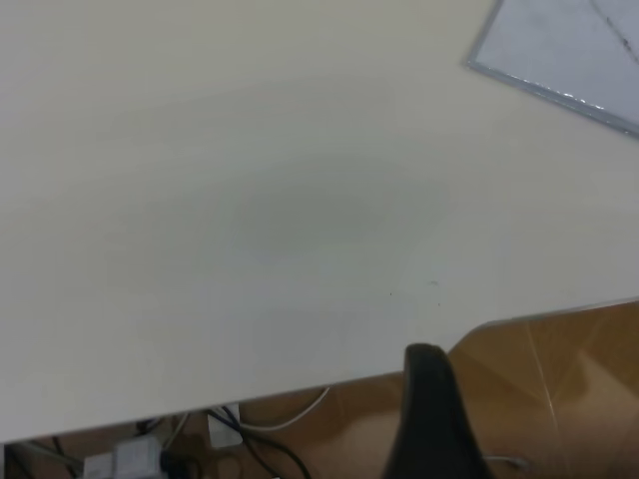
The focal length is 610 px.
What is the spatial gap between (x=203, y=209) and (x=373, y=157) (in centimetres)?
13.6

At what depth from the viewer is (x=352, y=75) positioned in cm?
49.2

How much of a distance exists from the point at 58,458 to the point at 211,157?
0.810 meters

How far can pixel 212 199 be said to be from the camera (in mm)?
460

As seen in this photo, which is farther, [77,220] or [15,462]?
[15,462]

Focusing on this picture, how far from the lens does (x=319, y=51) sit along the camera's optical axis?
19.65 inches

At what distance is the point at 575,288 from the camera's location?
1.438 ft

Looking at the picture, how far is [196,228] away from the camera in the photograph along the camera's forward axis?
45.3 cm

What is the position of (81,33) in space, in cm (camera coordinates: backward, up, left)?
(-50.4, 17.5, 20.0)

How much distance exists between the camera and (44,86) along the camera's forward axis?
0.490m

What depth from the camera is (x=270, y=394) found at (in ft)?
1.368

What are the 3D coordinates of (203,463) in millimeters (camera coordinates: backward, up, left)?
(-1072, -378, 214)

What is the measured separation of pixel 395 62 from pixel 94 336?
1.020ft

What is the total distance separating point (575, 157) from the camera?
0.470m

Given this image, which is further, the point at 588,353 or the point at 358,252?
the point at 588,353

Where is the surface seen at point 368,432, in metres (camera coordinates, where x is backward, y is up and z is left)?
(-1.089, -0.330, -0.075)

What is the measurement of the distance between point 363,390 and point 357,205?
71.2cm

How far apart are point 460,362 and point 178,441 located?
521 millimetres

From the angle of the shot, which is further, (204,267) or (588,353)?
(588,353)

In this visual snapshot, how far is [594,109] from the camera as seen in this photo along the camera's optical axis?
482 millimetres

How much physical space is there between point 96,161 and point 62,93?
2.66 inches
